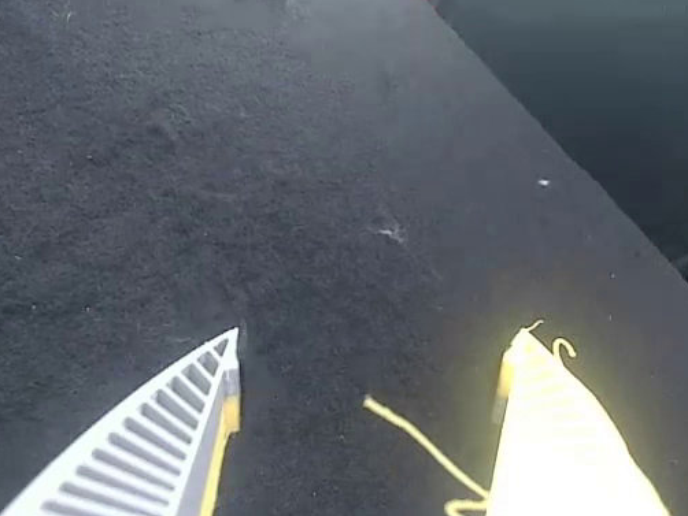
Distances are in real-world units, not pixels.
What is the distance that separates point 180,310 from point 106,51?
13.6cm

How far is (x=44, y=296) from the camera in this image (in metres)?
0.203

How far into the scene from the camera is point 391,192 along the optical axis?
32.0 cm

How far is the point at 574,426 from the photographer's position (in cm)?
10.2

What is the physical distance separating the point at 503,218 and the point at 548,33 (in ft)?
1.148

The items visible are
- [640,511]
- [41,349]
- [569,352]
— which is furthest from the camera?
[569,352]

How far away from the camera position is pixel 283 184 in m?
0.286

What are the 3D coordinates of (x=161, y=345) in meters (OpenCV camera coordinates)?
(-0.063, 0.030, 0.212)

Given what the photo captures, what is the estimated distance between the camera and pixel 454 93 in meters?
0.409

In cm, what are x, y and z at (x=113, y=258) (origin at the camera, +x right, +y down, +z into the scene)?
(-8.4, 0.0, 22.2)

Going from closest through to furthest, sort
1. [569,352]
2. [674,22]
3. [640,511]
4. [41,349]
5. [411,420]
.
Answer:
[640,511], [41,349], [411,420], [569,352], [674,22]

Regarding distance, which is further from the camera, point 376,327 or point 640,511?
point 376,327

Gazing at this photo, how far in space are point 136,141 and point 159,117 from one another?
0.021 metres

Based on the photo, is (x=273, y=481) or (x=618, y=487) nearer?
(x=618, y=487)

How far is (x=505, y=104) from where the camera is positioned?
1.416ft

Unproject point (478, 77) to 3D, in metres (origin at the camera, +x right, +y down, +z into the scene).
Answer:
(0.093, -0.125, 0.437)

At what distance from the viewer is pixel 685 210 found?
0.619m

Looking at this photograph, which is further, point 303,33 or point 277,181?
point 303,33

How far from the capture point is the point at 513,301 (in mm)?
318

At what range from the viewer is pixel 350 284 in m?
0.271

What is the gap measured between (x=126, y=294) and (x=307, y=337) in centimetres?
7.0

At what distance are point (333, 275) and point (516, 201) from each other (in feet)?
0.501

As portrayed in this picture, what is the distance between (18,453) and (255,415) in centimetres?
7.4
